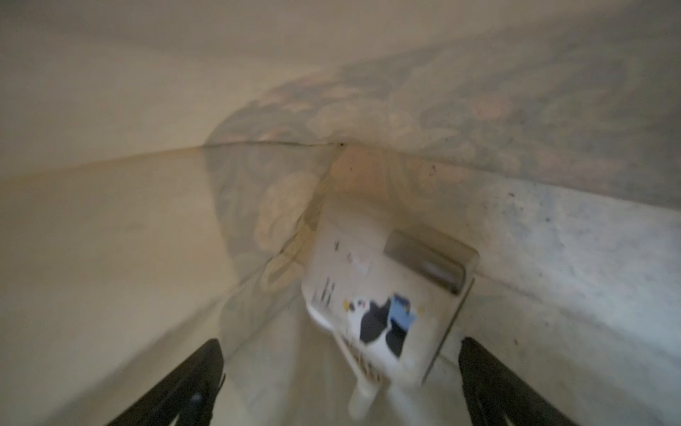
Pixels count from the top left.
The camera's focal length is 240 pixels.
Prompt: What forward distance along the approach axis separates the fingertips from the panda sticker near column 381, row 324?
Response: about 1 cm

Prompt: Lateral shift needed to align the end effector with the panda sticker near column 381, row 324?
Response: right 2 cm

